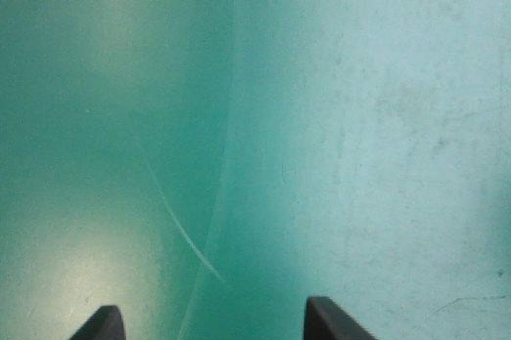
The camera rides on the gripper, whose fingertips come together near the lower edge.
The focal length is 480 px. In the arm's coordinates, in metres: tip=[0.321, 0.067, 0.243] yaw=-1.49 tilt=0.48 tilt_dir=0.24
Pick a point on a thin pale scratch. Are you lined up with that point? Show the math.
Thin pale scratch: at (186, 236)
Spot straight below the gripper: (236, 294)
Error right in the image ≈ -0.030 m
Error up in the image ≈ 0.036 m
Image right, in the arm's axes = (cos(yaw), sin(yaw)) = (cos(-1.49), sin(-1.49)) = (0.081, -0.997)
Image up, in the arm's axes = (-sin(yaw), cos(yaw)) = (0.997, 0.081)
Move = error right · image right + error up · image up = -0.030 · (0.081, -0.997) + 0.036 · (0.997, 0.081) = (0.033, 0.033) m
New position = tip + move = (0.321, 0.067) + (0.033, 0.033) = (0.354, 0.100) m
Distance to move = √(0.033² + 0.033²) = 0.047 m
Lined up (within 0.02 m)? 0.047 ≥ 0.02, so no
